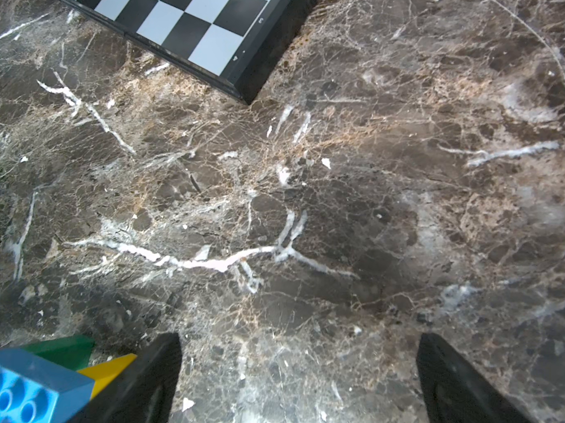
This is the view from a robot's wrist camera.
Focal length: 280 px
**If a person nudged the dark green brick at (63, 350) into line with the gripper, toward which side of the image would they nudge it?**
right

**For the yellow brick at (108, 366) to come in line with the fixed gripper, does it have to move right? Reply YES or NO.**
YES

